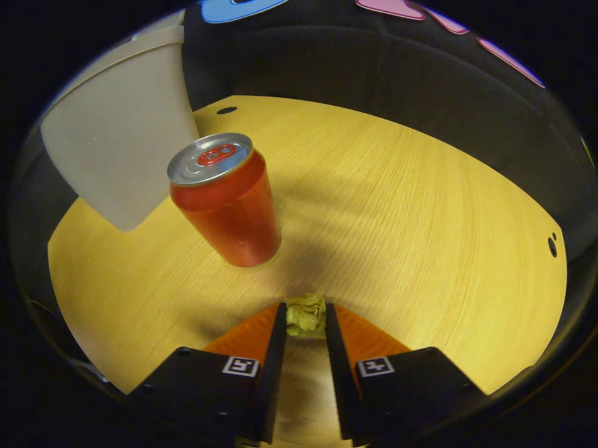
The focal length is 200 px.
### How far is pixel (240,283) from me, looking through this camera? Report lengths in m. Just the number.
0.174

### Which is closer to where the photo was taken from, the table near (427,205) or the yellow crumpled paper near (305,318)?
yellow crumpled paper

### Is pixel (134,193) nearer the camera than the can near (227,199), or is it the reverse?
can near (227,199)

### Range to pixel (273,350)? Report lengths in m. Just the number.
0.081

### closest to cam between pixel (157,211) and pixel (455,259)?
pixel (455,259)

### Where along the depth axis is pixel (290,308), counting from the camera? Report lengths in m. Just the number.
0.139

